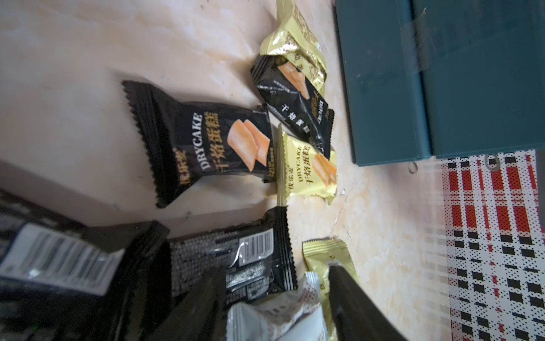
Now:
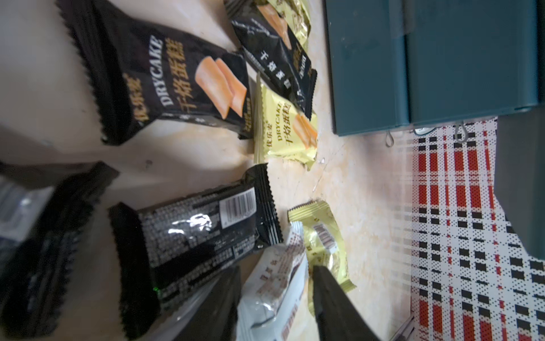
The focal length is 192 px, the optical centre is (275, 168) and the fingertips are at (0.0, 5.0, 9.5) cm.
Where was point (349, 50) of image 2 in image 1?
[366, 84]
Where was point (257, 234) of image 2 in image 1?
[271, 276]
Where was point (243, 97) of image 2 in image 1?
[267, 147]
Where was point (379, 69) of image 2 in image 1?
[396, 103]
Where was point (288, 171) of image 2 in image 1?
[309, 206]
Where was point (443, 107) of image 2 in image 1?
[465, 142]
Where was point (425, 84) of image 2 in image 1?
[445, 119]
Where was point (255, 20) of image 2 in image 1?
[277, 81]
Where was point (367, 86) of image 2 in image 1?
[385, 120]
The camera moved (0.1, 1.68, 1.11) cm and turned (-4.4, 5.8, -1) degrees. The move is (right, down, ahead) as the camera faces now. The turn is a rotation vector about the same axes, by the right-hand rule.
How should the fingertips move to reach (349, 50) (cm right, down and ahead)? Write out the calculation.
In image 1: (366, 84)
Lens distortion: small, but non-square pixels can throw off triangulation
Depth ≈ 20.5 cm
Right of the camera ≈ 8.0 cm
Down from the camera ≈ -11.8 cm
From the fingertips = (right, down, depth) − fingertips = (8.0, -11.8, 20.5) − (0.0, 5.0, 9.5) = (8.0, -16.8, 11.0) cm
Between the fingers? no
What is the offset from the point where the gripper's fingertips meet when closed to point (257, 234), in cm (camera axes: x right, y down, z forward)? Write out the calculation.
In image 1: (271, 276)
Lens distortion: small, but non-square pixels can throw off triangulation
Depth ≈ 12.3 cm
Right of the camera ≈ -1.2 cm
Down from the camera ≈ 3.9 cm
From the fingertips = (right, down, depth) − fingertips = (-1.2, 3.9, 12.3) − (0.0, 5.0, 9.5) = (-1.2, -1.1, 2.8) cm
Between the fingers? no
